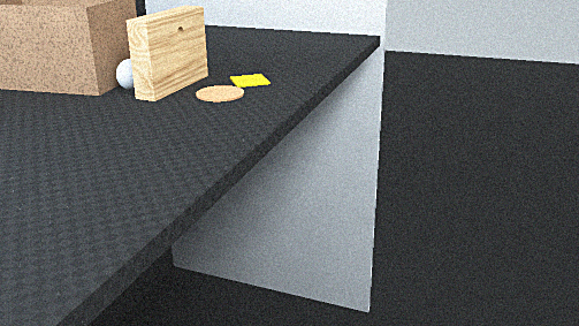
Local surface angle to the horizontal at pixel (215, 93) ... 1 degree
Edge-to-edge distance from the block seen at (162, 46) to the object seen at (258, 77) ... 5.3 cm
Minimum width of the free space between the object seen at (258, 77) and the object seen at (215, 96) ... 0.7 cm
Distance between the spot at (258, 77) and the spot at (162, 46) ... 20.7 cm
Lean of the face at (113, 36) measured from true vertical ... 0 degrees
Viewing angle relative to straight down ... 66 degrees
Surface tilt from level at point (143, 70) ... 90 degrees
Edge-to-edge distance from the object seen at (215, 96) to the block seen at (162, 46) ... 4.4 cm
